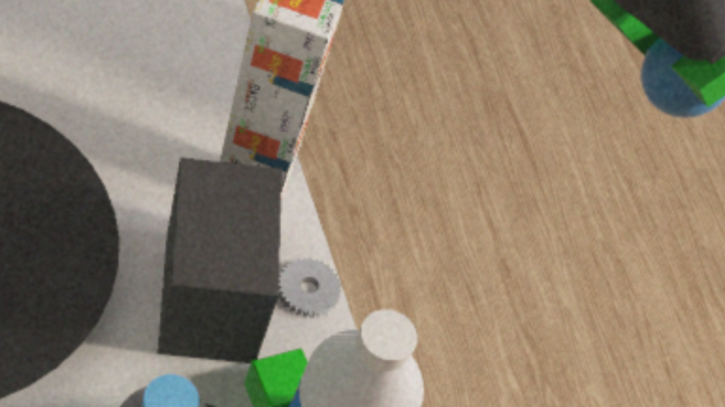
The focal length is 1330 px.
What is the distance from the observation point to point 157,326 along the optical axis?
881 millimetres

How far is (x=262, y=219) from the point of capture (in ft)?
2.738

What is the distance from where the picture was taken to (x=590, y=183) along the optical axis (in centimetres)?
191.6

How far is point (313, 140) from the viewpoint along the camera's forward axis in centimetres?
185.3

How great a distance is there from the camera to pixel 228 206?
2.737 ft

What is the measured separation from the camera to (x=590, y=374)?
5.711 feet

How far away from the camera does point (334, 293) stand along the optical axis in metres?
0.918

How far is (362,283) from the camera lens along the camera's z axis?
1.741 meters

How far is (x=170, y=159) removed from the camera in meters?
0.959
